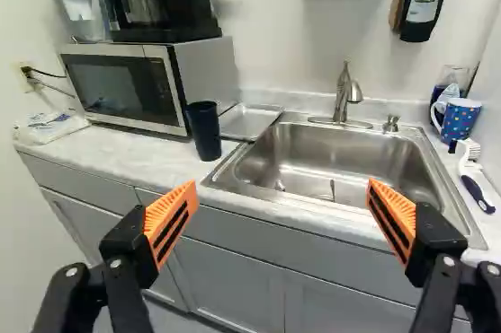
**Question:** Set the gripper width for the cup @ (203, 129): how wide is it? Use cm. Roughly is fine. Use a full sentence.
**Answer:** The cup @ (203, 129) is roughly 8cm across.

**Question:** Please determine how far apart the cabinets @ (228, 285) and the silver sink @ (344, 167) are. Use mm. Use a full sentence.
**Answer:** The segment joining the cabinets @ (228, 285) and the silver sink @ (344, 167) has a length of 588mm.

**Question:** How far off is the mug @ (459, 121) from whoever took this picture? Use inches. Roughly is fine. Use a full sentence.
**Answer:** In this image, the depth of the mug @ (459, 121) is roughly 26in.

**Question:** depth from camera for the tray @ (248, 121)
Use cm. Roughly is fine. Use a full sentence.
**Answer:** From the viewpoint of this photo, the tray @ (248, 121) is 88cm away.

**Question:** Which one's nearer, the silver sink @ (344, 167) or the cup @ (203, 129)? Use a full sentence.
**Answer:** Between the silver sink @ (344, 167) and the cup @ (203, 129), the lens is nearest to the cup.

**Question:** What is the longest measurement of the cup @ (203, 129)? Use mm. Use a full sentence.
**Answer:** The estimated length of the cup @ (203, 129) is 180mm.

